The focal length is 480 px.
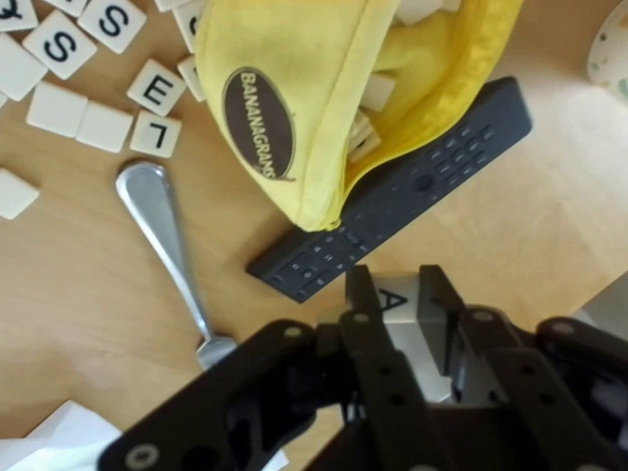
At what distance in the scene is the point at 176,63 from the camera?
0.201 m

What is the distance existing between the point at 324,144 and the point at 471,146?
0.094 m

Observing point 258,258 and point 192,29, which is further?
point 258,258

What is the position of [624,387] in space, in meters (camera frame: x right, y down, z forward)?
(0.067, 0.033, 0.104)

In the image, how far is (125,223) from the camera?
0.785 ft

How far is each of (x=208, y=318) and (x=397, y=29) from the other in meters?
0.197

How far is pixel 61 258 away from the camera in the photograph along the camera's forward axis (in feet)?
0.783

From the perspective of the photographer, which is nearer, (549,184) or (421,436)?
(421,436)

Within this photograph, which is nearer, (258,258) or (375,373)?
(375,373)

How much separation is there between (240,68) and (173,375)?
0.720 feet

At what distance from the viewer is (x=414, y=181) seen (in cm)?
26.0

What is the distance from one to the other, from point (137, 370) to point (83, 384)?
0.106 ft

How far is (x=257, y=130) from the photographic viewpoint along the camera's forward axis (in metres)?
0.203

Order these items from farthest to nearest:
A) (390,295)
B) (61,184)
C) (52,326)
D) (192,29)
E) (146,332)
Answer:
(146,332)
(52,326)
(61,184)
(192,29)
(390,295)

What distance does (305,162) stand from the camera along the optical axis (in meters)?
0.209

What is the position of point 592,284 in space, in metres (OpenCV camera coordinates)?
(0.264, 0.047, 0.457)

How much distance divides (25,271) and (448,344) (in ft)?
0.677

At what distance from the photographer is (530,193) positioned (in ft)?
1.121

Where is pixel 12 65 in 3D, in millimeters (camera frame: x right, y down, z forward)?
(-112, -63, 178)

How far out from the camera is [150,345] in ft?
0.981

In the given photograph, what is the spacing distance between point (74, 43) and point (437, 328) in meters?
0.166

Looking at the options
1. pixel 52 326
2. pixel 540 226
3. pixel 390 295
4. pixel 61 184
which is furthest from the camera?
pixel 540 226

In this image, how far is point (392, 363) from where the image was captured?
0.326 ft
